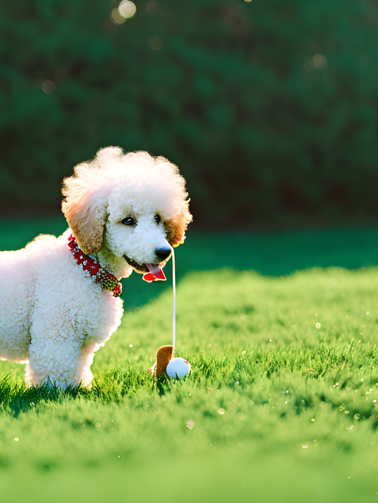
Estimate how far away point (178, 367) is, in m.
3.236
